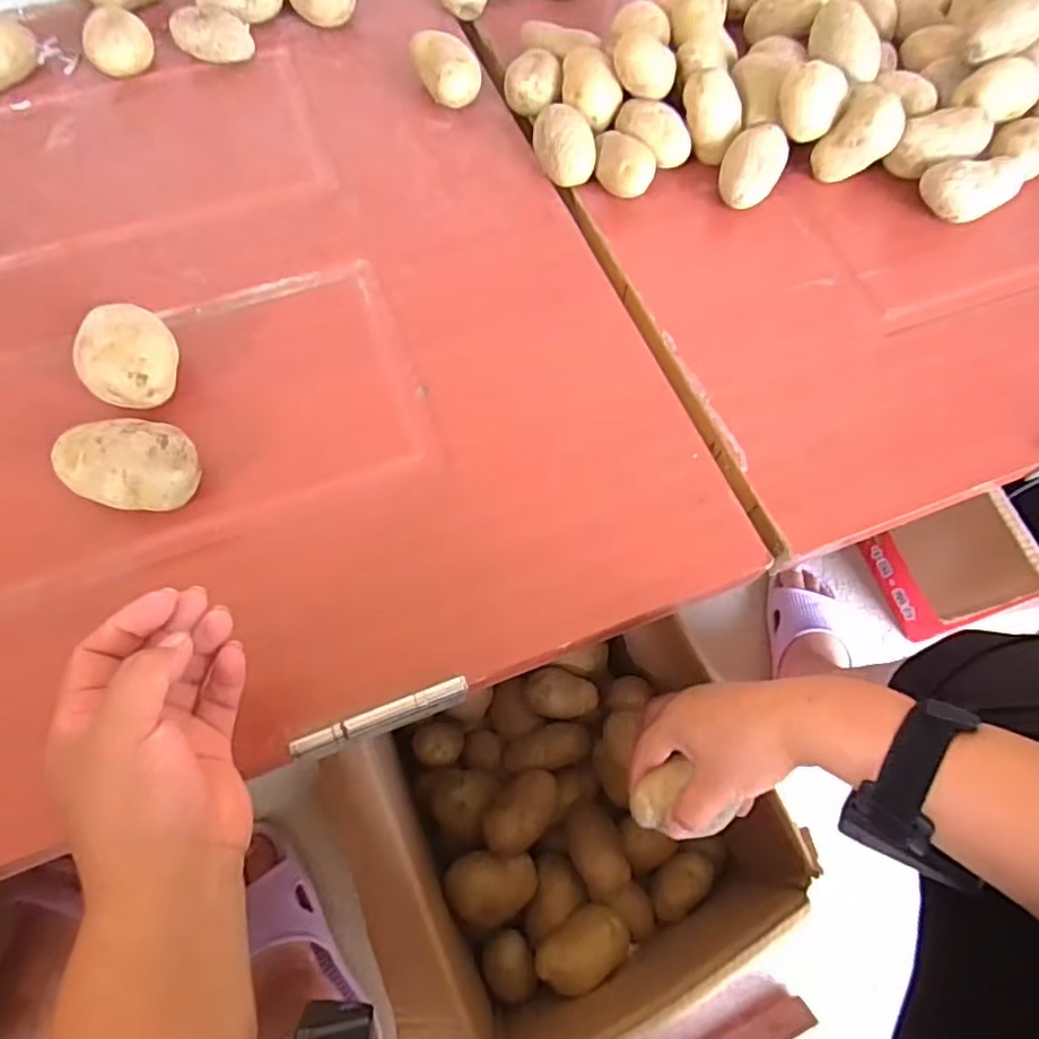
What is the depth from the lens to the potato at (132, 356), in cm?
44.8
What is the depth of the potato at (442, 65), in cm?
58.9
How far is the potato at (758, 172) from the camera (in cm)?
56.3
